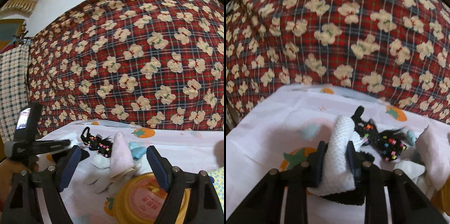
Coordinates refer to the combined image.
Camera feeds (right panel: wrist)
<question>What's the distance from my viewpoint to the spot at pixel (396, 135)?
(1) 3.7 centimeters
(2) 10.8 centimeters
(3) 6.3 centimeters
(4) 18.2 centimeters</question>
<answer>(4) 18.2 centimeters</answer>
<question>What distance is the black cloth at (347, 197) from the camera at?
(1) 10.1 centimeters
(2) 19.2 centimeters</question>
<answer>(1) 10.1 centimeters</answer>
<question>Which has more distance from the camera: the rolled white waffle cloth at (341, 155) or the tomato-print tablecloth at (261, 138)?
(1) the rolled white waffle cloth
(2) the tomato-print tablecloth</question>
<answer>(2) the tomato-print tablecloth</answer>
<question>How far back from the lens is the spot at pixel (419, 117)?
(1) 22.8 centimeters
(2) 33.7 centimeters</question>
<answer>(2) 33.7 centimeters</answer>
